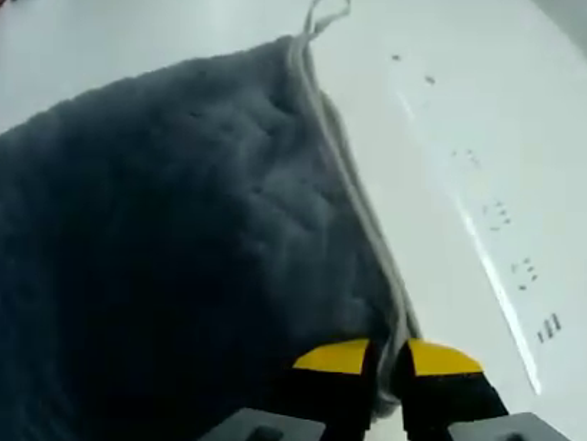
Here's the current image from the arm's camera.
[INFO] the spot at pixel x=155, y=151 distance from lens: 0.135 m
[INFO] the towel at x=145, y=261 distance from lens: 0.119 m
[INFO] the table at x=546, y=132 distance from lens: 0.201 m
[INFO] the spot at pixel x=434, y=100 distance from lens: 0.191 m
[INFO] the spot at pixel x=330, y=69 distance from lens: 0.189 m
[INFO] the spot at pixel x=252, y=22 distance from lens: 0.204 m
